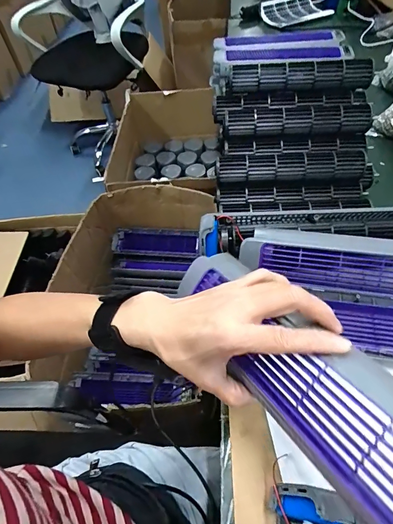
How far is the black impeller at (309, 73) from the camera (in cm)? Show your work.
Opposite edges: (227, 79), (373, 73)
Actual size ≈ 23.3 cm
Apparent size = sqrt((373 - 227)^2 + (79 - 73)^2) = 146 px
Focal length ≈ 340 px
Distance from the camera = focal length * actual size / apparent size = 340 * 23.3 / 146 = 54.3 cm
